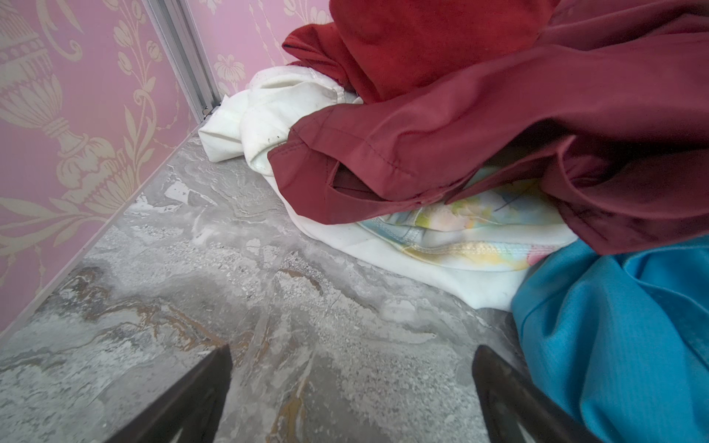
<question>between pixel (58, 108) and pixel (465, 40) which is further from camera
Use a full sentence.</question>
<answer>Of pixel (58, 108) and pixel (465, 40), the one farther from the camera is pixel (58, 108).</answer>
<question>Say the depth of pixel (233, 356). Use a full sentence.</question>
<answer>From where the picture was taken, pixel (233, 356) is about 6.0 in away.</answer>
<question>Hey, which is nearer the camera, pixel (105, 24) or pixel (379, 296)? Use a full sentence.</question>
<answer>Between pixel (105, 24) and pixel (379, 296), the one that comes first in depth is pixel (379, 296).</answer>
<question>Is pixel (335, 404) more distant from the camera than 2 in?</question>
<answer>yes</answer>
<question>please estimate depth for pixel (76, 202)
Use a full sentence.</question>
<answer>The camera is separated from pixel (76, 202) by 10.1 in.</answer>
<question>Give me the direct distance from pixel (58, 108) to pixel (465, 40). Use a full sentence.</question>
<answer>Between pixel (58, 108) and pixel (465, 40), the distance is 14.0 in.</answer>
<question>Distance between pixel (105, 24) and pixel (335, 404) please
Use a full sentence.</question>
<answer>Pixel (335, 404) lies at a distance from pixel (105, 24) of about 16.3 in.</answer>
